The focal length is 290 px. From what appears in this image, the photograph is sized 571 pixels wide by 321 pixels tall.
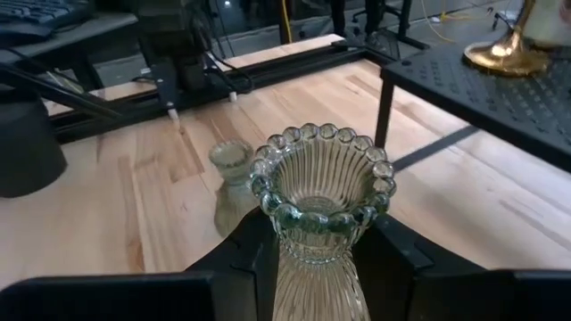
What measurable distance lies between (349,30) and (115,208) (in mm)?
3651

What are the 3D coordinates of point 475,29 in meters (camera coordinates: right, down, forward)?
(2.062, -1.478, 3.199)

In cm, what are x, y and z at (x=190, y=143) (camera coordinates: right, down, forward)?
(-15.4, -2.8, 43.8)

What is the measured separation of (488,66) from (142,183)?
0.403m

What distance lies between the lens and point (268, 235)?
0.075 m

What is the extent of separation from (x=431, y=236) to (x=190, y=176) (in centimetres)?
29.3

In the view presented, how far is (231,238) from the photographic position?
0.073m

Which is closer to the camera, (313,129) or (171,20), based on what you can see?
(313,129)

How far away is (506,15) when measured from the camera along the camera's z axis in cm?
305.7

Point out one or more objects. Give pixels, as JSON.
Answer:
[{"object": "ribbed glass candle holder", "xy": [322, 201]}]

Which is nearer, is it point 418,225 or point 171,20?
point 418,225

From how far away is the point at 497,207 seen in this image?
1.021ft

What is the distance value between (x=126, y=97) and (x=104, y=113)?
2.95 inches

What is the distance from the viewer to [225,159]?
26.2 centimetres

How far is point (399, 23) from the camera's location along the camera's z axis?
3.357 metres

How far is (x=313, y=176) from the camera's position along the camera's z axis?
0.091 meters

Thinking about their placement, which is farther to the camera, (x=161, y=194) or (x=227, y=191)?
(x=161, y=194)

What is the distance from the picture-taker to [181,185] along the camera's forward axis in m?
0.368
